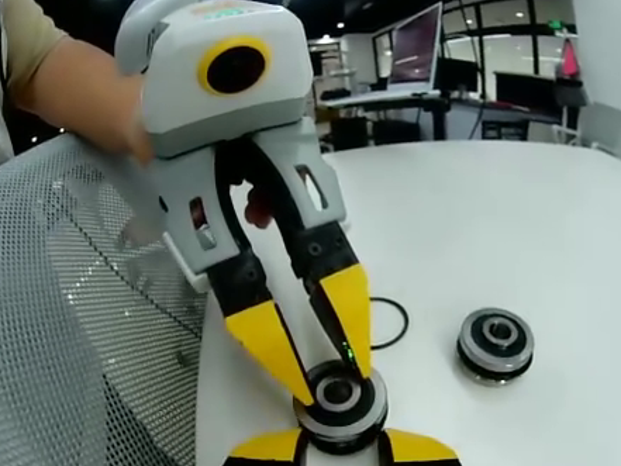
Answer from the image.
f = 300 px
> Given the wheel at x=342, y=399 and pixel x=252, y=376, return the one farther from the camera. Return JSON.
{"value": "pixel x=252, y=376"}
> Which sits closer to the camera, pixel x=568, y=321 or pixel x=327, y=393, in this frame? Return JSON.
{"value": "pixel x=327, y=393"}
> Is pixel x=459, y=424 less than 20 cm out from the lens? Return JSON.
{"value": true}
